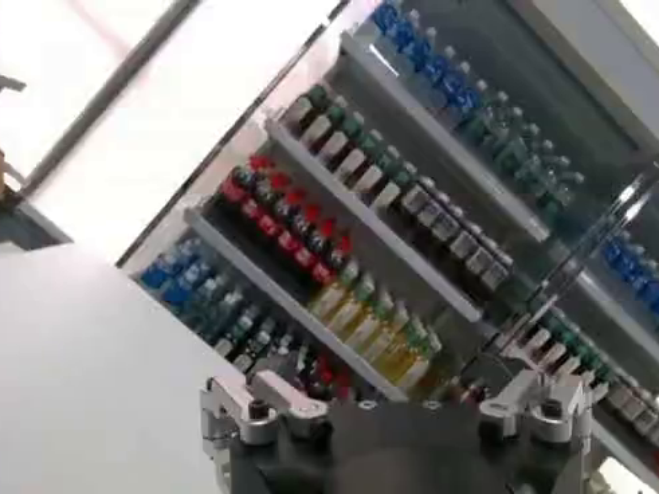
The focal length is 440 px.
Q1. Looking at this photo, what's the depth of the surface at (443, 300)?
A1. 1.70 meters

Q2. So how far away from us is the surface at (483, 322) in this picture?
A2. 1.35 meters

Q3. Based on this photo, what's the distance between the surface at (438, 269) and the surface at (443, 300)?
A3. 0.32 meters

